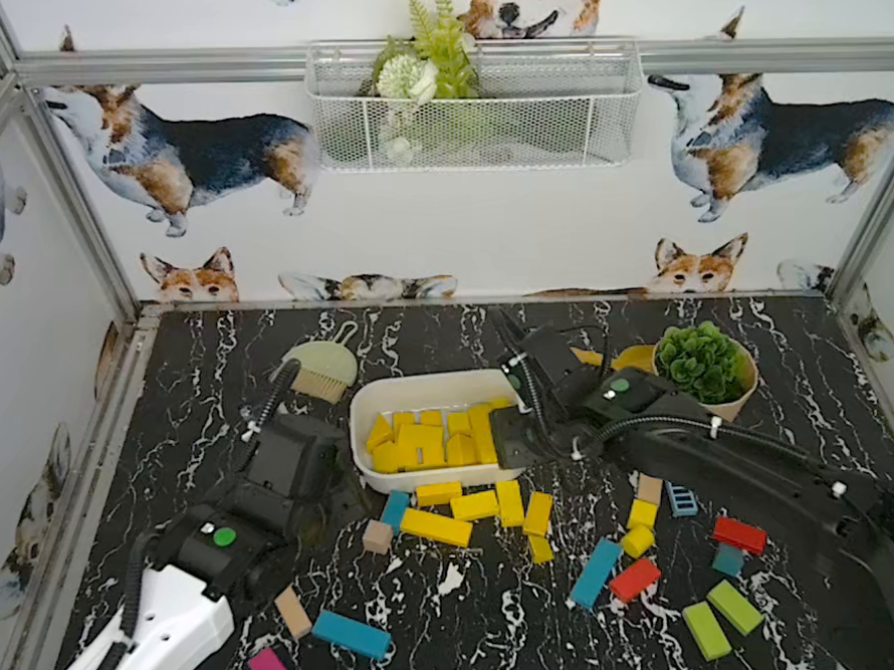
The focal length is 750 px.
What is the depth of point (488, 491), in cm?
100.8
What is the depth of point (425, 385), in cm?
105.6
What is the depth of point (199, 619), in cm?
49.6
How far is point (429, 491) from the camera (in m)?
0.99
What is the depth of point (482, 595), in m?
0.92
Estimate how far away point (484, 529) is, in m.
0.98
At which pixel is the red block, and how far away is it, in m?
(630, 585), 0.925 m
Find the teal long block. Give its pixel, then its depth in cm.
(358, 636), 88.0 cm
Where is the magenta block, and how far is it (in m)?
(266, 666), 0.861 m
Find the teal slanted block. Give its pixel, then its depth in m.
(594, 572), 0.929 m
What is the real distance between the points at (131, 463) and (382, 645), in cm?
45.0
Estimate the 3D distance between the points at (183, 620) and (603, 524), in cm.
61.6
